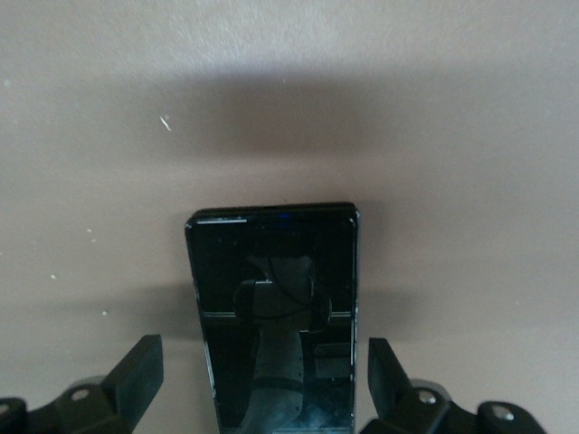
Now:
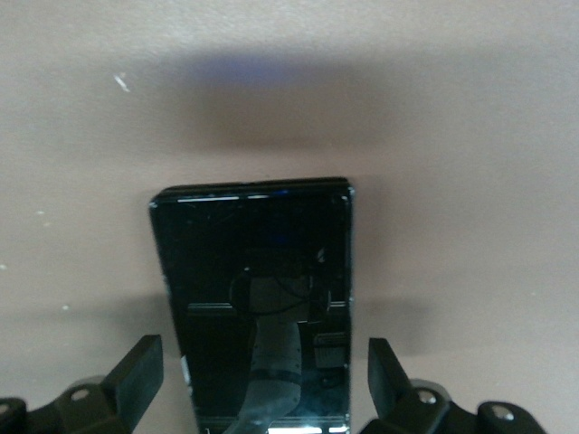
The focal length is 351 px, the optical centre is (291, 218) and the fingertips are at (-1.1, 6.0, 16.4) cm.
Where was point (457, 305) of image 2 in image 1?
[452, 294]
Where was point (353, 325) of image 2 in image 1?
[356, 328]
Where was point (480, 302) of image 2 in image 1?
[474, 291]
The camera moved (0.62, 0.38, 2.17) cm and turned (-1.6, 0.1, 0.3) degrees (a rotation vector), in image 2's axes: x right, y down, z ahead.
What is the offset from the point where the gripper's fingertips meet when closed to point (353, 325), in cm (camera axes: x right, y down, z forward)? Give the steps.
In image 1: (356, 328)
Lens distortion: small
Corrected for the turn = (356, 328) rotated by (1.6, -0.1, -0.3) degrees = (355, 317)
Shift in y = 317 - 325 = -8 px, too small to triangulate
Depth ~ 15.4 cm
Right of the camera = (x - centre x) * depth / focal length = (353 - 291) * 15.4 / 351 = 2.7 cm
Down from the camera = (y - centre y) * depth / focal length = (325 - 218) * 15.4 / 351 = 4.7 cm
From the fingertips = (right, down, depth) - fingertips = (2.7, 4.7, 15.4) - (-1.1, 6.0, 16.4) = (3.8, -1.3, -1.0) cm
Is that point where the fingertips would close? maybe
